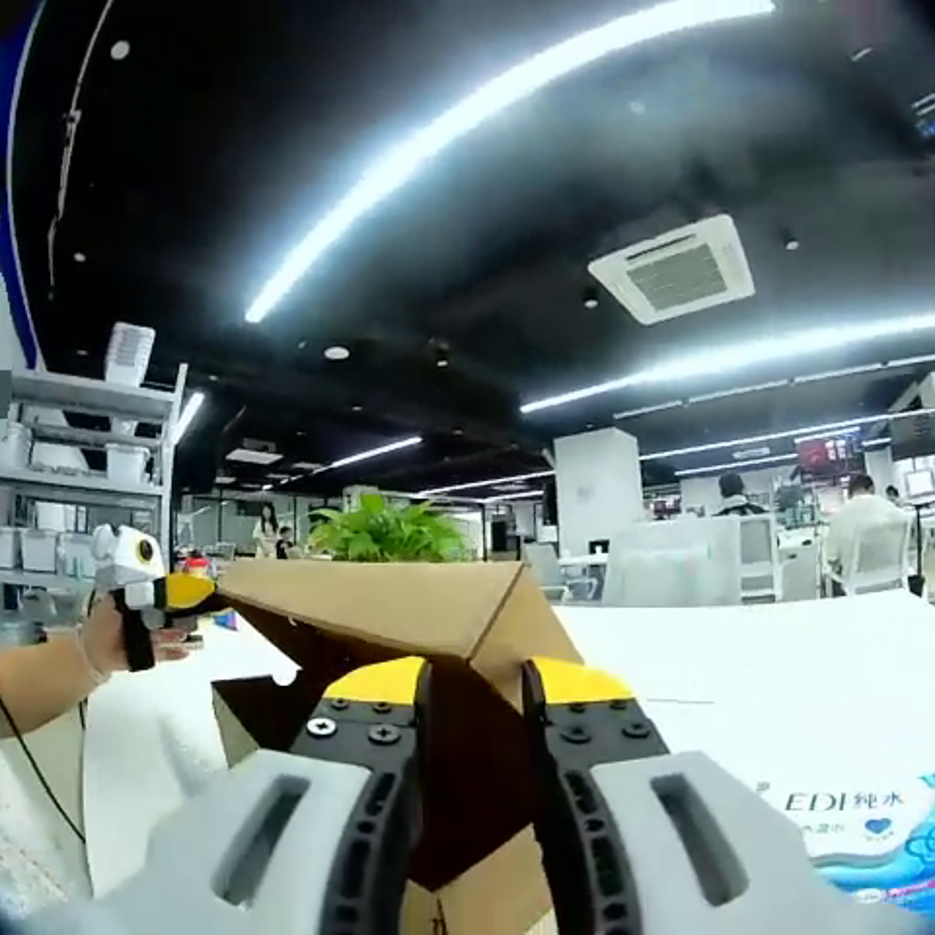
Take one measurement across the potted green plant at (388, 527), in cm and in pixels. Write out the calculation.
Physical span ≈ 32.1 cm
Endpoints: (316, 527), (454, 527)
Span in pixels = 454 − 316 = 138 px
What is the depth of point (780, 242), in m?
1.76
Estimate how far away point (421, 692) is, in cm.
8.9
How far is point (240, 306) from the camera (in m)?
2.61
